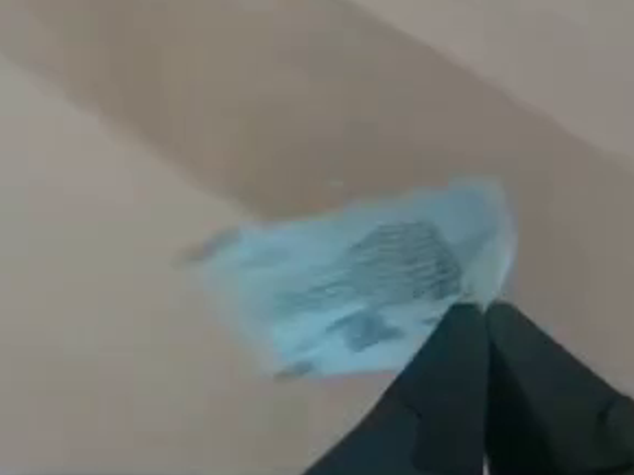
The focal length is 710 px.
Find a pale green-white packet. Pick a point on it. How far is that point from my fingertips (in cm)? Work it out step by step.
Where the fingertips would meet: pixel (482, 350), depth ≈ 10.9 cm
Pale green-white packet: pixel (348, 276), depth ≈ 13.3 cm
Forward = object depth - fingertip depth = 13.3 - 10.9 = 2.4 cm
Right of the fingertips ≈ -2.3 cm
Down from the fingertips ≈ -1.0 cm
Distance = sqrt(forward^2 + right^2 + down^2) = sqrt(2.4^2 + (-2.3)^2 + (-1.0)^2) = 3.5 cm
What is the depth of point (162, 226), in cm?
13.8
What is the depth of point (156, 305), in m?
0.138
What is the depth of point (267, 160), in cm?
13.4
